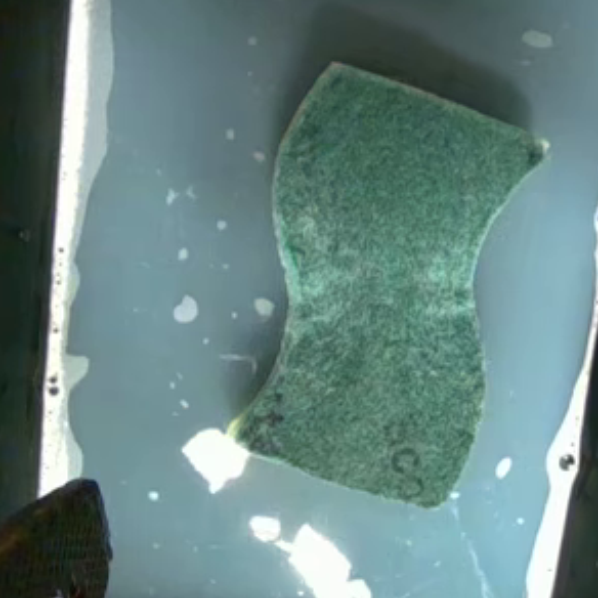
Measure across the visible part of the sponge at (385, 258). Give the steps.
Real size ≈ 11.3 cm
Edge pixels: (332, 481), (425, 93)
Size in the image = √((425 - 332)² + (481 - 93)²) = 399 px
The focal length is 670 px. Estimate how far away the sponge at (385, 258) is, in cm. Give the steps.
Depth = focal length × real size / size in the image = 670 × 11.3 / 399 = 19.0 cm
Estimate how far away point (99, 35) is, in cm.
19.2
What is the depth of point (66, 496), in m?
0.086
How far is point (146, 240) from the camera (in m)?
0.203
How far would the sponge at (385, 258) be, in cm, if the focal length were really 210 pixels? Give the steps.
Depth = focal length × real size / size in the image = 210 × 11.3 / 399 = 5.9 cm
